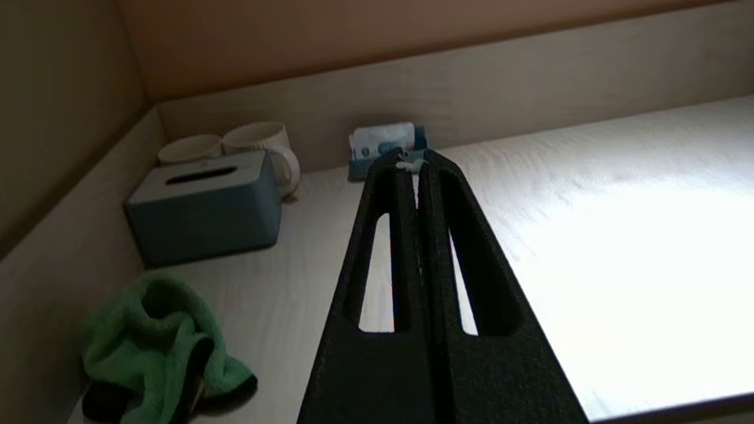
In reality, the cloth at 154,350 is 137 mm wide.
The cloth at 154,350 lies at roughly 454 mm from the camera.
Between the tissue box at 205,208 and the cloth at 154,350, the distance is 207 mm.
